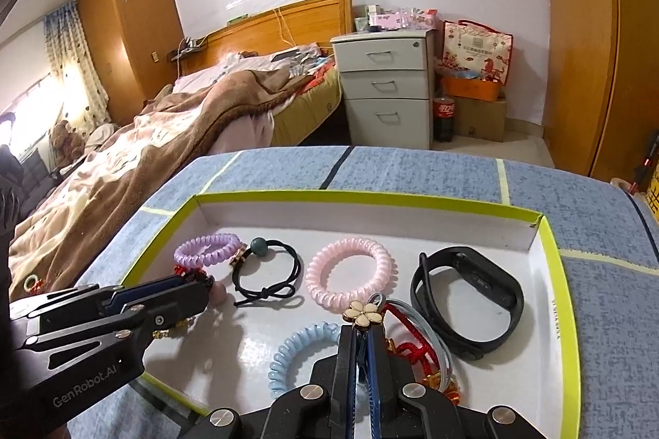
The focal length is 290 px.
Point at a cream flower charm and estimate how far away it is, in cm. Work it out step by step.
Location: (361, 314)
Edges: (344, 311), (383, 318)
Span in pixels = sqrt((383 - 344)**2 + (318 - 311)**2) = 40 px
Actual span ~ 1.7 cm
Distance = focal length * actual span / span in pixels = 290 * 1.7 / 40 = 12.3 cm
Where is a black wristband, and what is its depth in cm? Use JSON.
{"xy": [496, 284], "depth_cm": 14.3}
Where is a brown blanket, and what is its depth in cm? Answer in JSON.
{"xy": [143, 150], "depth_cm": 60.5}
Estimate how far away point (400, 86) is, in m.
1.03
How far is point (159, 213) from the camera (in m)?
0.28
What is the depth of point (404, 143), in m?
1.25
